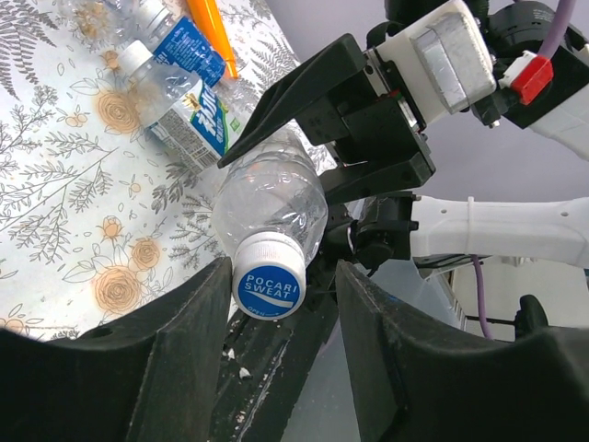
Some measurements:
1. Does `assert z(the white bottle cap at (x=269, y=261)) <= z(the labelled bottle at (x=177, y=43))` pass, with z the distance along the camera's optical axis?
[a] no
[b] yes
[b]
2. Spin the picture half a turn in its own plane. Which side of the white bottle cap at (x=269, y=261) is the labelled bottle at (x=177, y=43) on then, left or right?
[a] right
[b] left
[a]
3. To push the labelled bottle at (x=177, y=43) toward the white bottle cap at (x=269, y=261), which side of the labelled bottle at (x=177, y=43) does my hand go on, right or left, from the camera's view?
[a] right
[b] left
[b]
